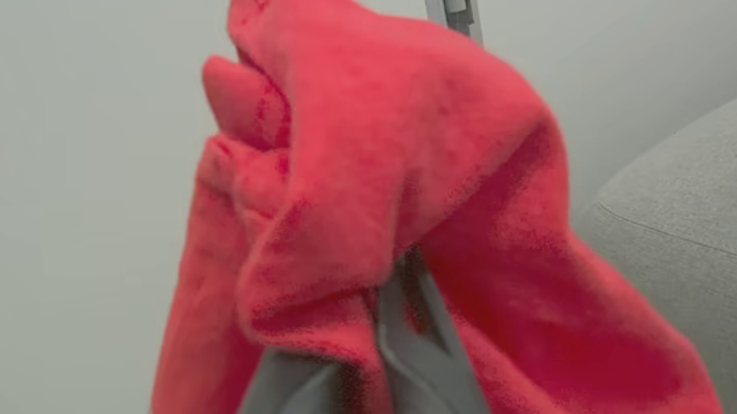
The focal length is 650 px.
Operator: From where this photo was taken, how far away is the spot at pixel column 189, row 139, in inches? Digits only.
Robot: 24.6
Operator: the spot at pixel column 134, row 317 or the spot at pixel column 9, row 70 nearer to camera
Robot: spot at pixel column 9, row 70
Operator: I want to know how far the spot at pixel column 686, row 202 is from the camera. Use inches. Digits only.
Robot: 21.0
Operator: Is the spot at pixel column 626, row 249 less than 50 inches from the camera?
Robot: yes
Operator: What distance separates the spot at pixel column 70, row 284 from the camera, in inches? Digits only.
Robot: 23.5
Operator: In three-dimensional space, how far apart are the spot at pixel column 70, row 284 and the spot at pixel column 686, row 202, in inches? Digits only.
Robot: 21.7
